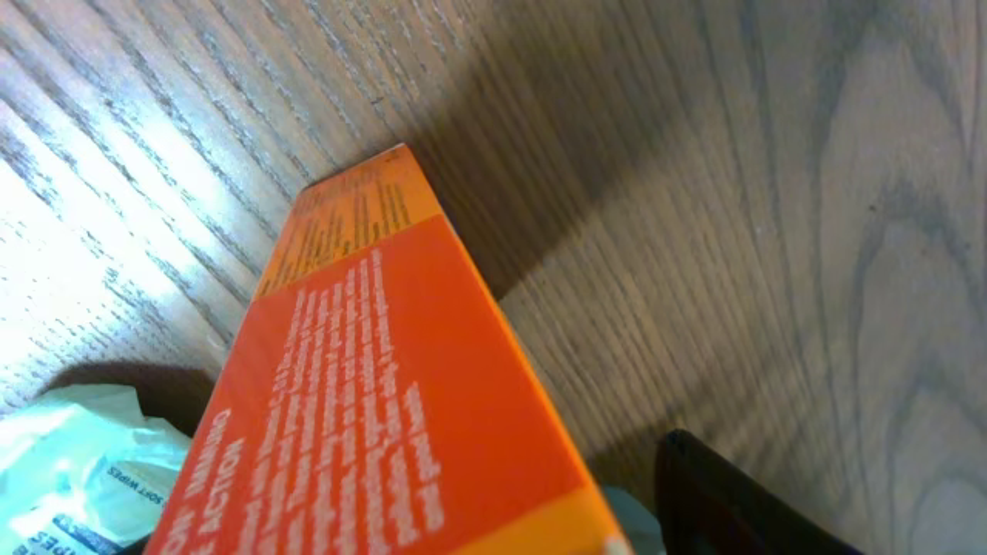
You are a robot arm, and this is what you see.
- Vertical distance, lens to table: 16.1 centimeters
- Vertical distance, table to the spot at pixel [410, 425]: 12.0 centimeters
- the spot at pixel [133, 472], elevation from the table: 2.4 centimeters
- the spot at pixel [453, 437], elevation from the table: 12.4 centimeters
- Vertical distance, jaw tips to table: 9.0 centimeters
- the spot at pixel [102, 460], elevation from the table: 2.4 centimeters
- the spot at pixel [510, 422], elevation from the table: 12.5 centimeters
